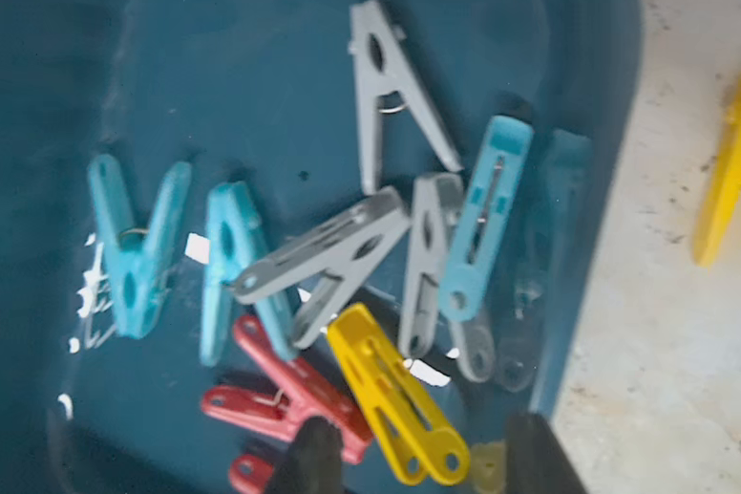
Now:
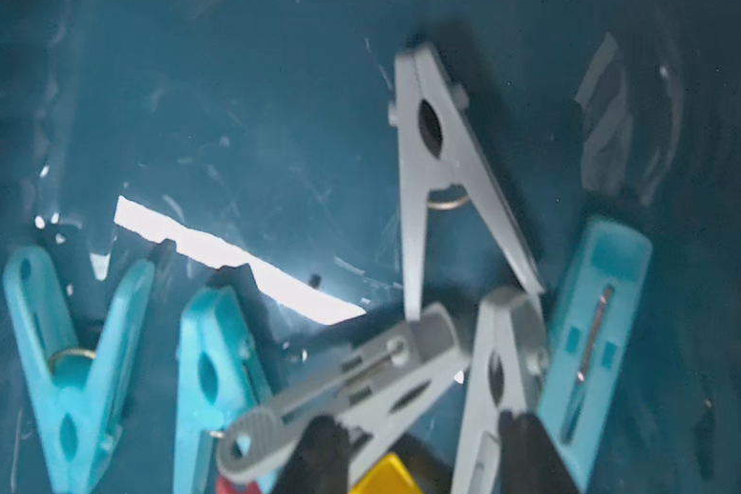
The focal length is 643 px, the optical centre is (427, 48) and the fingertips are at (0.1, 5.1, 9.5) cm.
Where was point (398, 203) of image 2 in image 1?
[356, 108]
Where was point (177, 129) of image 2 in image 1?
[207, 67]
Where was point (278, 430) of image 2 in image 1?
[274, 270]
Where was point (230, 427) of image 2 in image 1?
[242, 273]
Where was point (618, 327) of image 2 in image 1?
[507, 185]
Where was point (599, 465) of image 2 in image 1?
[493, 275]
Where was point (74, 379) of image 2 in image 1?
[134, 248]
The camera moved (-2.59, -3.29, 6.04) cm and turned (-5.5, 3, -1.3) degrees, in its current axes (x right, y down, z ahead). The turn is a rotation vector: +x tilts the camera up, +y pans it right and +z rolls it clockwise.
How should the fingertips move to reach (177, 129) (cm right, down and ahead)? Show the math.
Match in image 1: (207, 67)
Lens distortion: small
Without the rotation = (207, 67) rotated by (5.5, -3, 1.3) degrees = (168, -1)
Disparity in y = -1 - 129 = -130 px
Pixels from centre = -1 - 48 = -49 px
Depth = (focal length * move down - pixels from centre * move ahead) / disparity = (643 * (-3.29) - (-49) * 6.04) / (-130) = (-2115.47 - (-295.96)) / (-130) = -1819.51 / (-130) = 14.0 cm
Right of the camera: about -5.5 cm
Down from the camera: about 1.6 cm
Offset = (right, down, depth) - fingertips = (-5.5, 1.6, 14.0) - (0.1, 5.1, 9.5) = (-5.6, -3.5, 4.5) cm
Would the fingertips close on that exact spot? no
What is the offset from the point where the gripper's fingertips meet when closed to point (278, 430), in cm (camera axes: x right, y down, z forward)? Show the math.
Match in image 1: (274, 270)
Lens distortion: small
Without the rotation = (274, 270) rotated by (5.5, -3, 1.3) degrees = (238, 202)
Disparity in y = 202 - 430 = -228 px
Pixels from centre = 202 - 48 = 154 px
Depth = (focal length * move down - pixels from centre * move ahead) / disparity = (643 * (-3.29) - 154 * 6.04) / (-228) = (-2115.47 - 930.16) / (-228) = -3045.63 / (-228) = 13.4 cm
Right of the camera: about -3.1 cm
Down from the camera: about 7.4 cm
Offset = (right, down, depth) - fingertips = (-3.1, 7.4, 13.4) - (0.1, 5.1, 9.5) = (-3.2, 2.3, 3.9) cm
Would the fingertips close on that exact spot? no
